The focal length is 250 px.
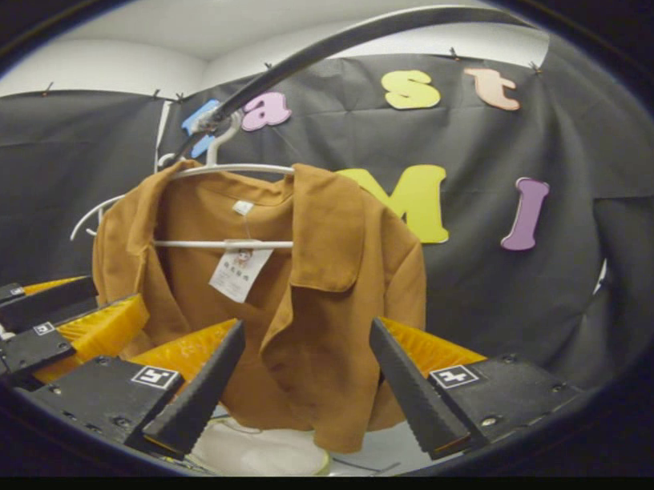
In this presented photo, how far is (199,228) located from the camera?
244 mm

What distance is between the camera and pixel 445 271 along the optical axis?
64.0 centimetres

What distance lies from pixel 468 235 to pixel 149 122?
1.352m

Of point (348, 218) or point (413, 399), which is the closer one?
point (413, 399)

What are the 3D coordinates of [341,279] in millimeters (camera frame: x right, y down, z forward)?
(13, 34, 207)

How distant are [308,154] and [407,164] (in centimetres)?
31.4

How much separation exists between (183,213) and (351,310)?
21.3cm

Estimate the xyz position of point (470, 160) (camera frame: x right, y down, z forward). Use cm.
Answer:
(41.9, -27.6, 55.6)

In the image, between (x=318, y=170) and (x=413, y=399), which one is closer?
(x=413, y=399)

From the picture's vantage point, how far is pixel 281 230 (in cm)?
23.8

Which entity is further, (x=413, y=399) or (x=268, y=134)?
(x=268, y=134)

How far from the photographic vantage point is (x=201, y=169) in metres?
0.213

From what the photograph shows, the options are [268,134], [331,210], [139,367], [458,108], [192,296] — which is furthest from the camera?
[268,134]

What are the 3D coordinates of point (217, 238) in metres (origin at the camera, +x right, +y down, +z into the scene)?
(-0.119, -0.009, 0.248)

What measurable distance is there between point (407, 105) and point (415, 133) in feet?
0.388

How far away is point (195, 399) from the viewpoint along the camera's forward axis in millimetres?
58

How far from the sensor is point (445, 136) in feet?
1.867

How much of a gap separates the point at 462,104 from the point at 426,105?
0.424ft

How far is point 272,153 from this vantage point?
0.777 meters

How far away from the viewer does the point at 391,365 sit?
0.102 metres

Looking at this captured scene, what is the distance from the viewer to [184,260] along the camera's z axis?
0.818 feet

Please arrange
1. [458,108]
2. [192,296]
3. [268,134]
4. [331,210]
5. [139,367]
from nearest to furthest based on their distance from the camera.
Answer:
[139,367] → [331,210] → [192,296] → [458,108] → [268,134]

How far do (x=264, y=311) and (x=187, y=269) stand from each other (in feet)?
0.358
